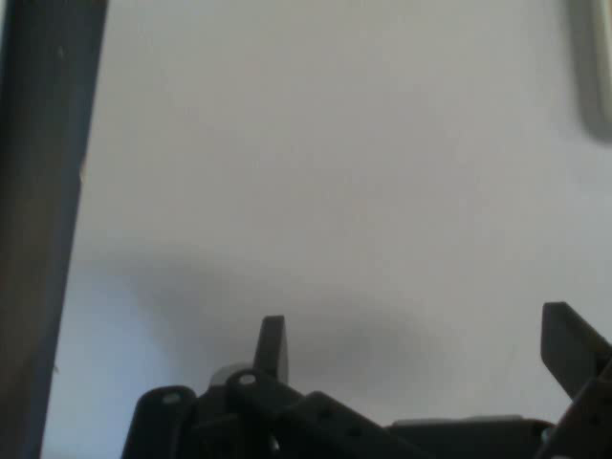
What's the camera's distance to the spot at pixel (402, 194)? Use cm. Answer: 28.0
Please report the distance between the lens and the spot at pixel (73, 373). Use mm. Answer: 274
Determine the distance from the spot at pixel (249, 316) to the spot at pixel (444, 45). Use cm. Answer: 16.1
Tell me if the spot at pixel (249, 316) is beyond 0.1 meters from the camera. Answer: Yes
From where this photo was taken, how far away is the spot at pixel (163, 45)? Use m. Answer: 0.271
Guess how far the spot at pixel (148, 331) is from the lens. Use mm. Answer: 274
